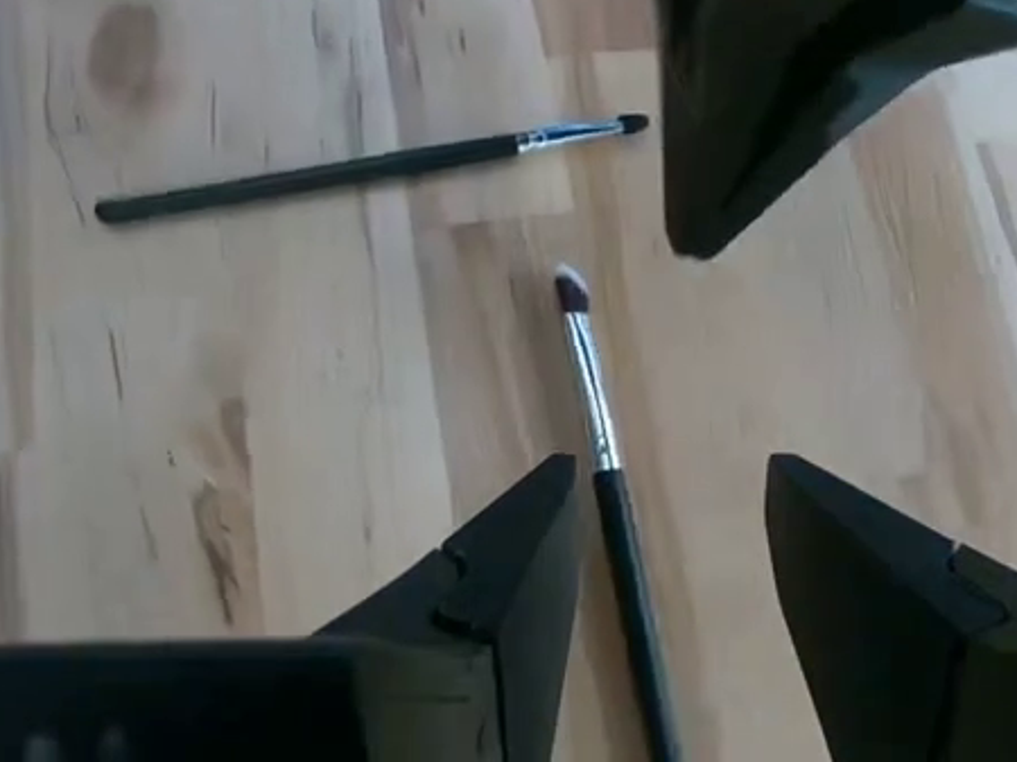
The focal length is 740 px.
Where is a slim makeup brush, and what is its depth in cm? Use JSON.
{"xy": [432, 159], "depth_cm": 19.5}
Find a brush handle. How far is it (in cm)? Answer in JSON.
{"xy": [613, 500], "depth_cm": 17.9}
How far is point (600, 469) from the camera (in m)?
0.182
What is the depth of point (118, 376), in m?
0.168
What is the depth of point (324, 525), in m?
0.168
